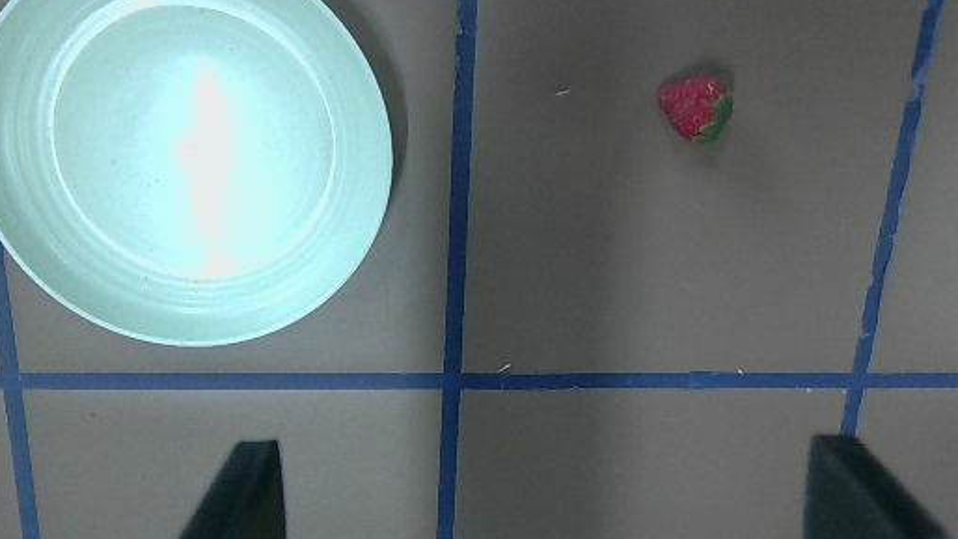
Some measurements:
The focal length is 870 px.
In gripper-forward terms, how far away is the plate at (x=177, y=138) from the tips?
The plate at (x=177, y=138) is 28.0 centimetres ahead.
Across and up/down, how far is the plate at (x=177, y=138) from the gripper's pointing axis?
The gripper should go 16.7 centimetres left and 3.3 centimetres up.
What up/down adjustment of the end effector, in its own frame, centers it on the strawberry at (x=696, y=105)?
Move the gripper 5.0 centimetres up.
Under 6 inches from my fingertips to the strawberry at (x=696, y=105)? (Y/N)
N
